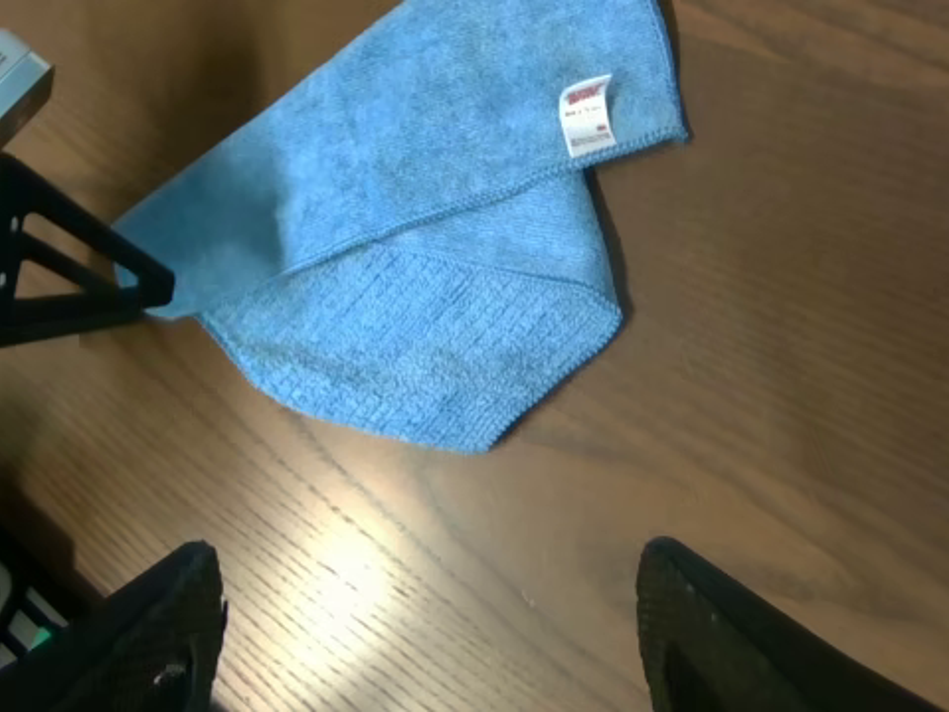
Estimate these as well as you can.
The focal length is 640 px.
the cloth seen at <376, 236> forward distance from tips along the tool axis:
9 inches
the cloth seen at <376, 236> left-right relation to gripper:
Left
